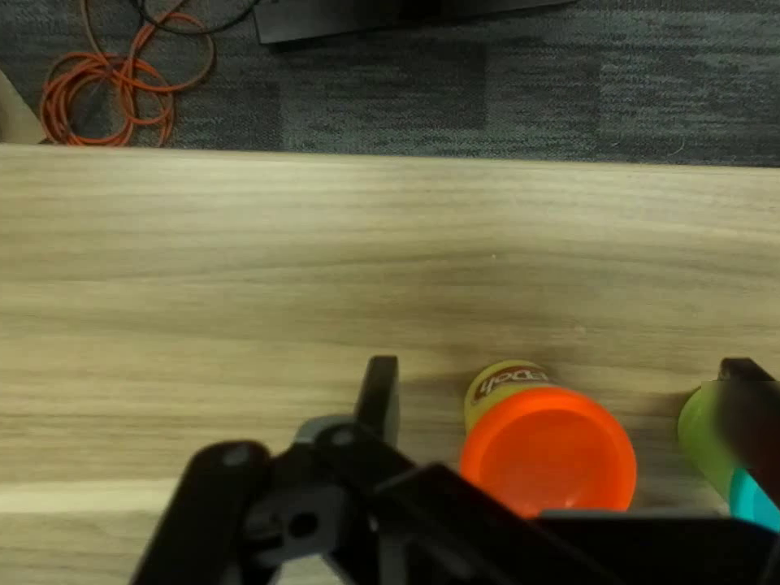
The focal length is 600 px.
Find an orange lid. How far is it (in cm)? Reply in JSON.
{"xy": [547, 452], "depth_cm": 16.8}
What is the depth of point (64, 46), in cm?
117.5
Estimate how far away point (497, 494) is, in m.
0.17
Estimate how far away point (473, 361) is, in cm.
22.0
